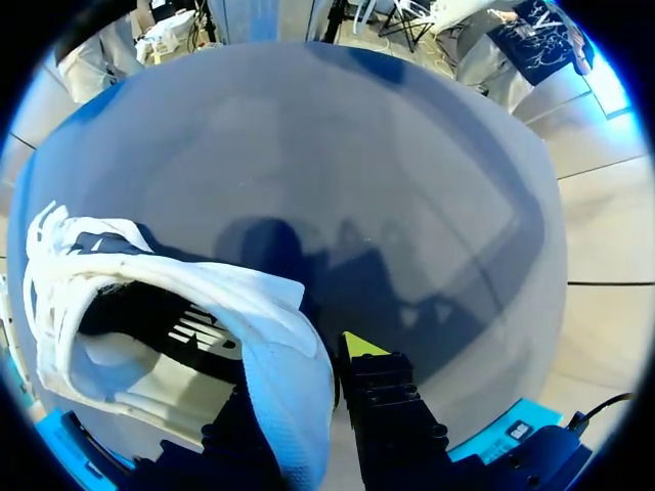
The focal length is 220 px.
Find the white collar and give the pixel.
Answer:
(279,368)

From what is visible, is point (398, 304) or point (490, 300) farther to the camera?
point (490, 300)

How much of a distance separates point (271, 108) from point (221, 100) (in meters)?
0.060

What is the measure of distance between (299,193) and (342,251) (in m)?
0.061

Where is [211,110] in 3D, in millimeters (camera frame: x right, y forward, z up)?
(-119, 167, 145)

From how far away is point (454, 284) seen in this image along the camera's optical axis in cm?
20.4

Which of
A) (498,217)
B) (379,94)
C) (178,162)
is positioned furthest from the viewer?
(498,217)

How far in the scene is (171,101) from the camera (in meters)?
0.157

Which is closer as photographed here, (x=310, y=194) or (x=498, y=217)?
(x=310, y=194)

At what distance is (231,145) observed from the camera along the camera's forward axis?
17.0 centimetres

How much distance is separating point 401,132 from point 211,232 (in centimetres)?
21.7

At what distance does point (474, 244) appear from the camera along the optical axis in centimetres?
21.3

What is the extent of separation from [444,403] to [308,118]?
37.2 centimetres

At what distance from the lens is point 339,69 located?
0.641ft

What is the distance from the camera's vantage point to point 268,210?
173mm

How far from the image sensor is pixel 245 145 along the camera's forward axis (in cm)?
17.2

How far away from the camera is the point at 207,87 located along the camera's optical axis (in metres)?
0.166

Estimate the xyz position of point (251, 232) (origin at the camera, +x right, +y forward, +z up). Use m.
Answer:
(-0.061, 0.170, 0.015)
